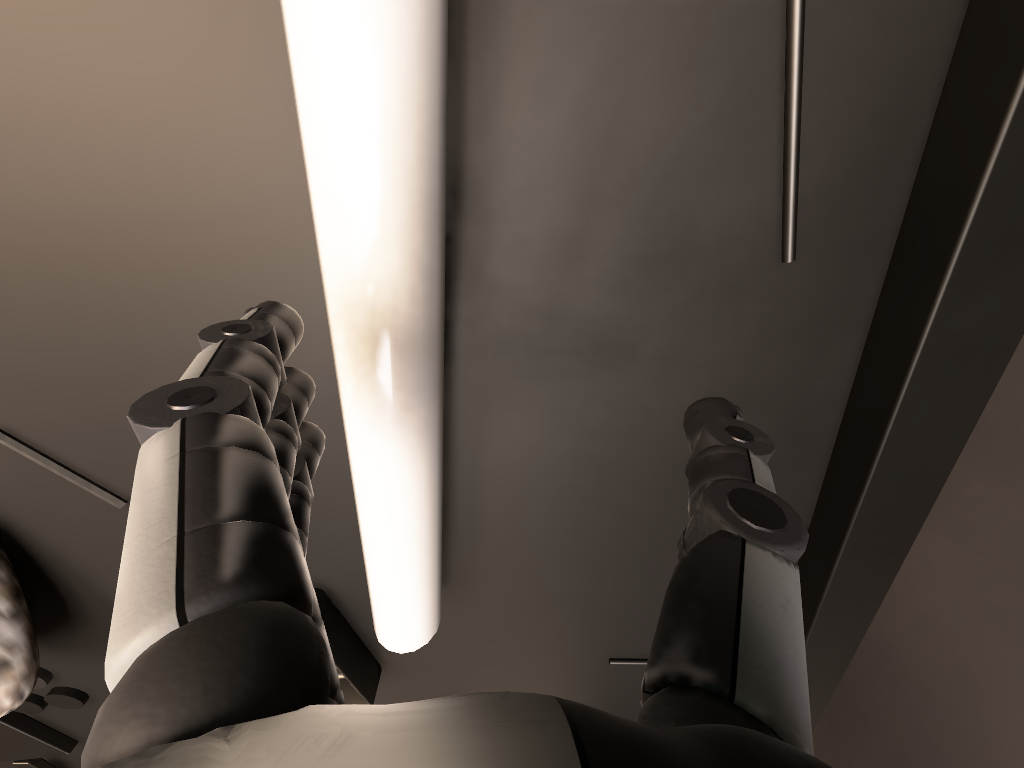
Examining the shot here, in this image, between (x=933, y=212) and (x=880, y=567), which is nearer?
(x=933, y=212)

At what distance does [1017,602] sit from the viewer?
2.050 ft

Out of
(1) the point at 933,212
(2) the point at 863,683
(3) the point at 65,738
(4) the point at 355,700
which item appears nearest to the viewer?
(1) the point at 933,212

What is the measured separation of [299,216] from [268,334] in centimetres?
11.3

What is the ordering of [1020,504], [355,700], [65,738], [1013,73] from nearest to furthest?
[1013,73]
[355,700]
[65,738]
[1020,504]

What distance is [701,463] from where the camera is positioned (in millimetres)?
107

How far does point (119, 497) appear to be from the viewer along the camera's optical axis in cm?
26.4

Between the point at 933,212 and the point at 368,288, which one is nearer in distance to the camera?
the point at 368,288

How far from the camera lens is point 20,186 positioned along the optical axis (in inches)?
6.67

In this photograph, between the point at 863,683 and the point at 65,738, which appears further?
the point at 863,683

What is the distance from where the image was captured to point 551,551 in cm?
30.4

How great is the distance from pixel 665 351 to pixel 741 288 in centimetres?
4.9

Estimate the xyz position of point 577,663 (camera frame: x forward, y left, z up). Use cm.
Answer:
(39.7, -6.9, -29.6)

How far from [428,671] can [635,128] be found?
0.501m

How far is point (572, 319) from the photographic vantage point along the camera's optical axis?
0.676ft

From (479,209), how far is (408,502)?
155 mm

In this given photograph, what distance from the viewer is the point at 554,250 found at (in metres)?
0.188

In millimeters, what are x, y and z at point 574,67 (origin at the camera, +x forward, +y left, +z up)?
(152, -25, 129)

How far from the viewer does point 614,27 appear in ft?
0.481

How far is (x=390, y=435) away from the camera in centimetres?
17.9

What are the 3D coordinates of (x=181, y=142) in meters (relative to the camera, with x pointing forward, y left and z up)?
(0.162, 0.143, 0.105)

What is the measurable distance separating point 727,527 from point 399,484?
15.8 centimetres

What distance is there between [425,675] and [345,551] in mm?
212
